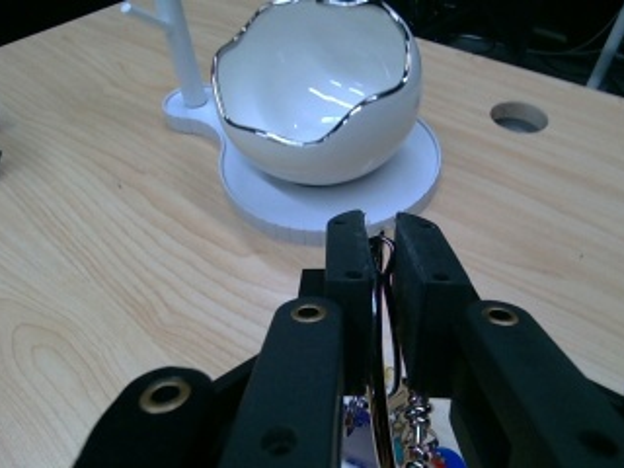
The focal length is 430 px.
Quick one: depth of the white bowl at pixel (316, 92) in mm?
Around 322 millimeters

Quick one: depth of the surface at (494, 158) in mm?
Around 326 millimeters

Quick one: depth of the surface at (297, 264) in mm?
Around 274 millimeters

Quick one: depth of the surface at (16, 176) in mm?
Around 359 millimeters

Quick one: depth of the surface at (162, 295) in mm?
Around 268 millimeters

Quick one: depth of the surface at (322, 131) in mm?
Around 304 millimeters

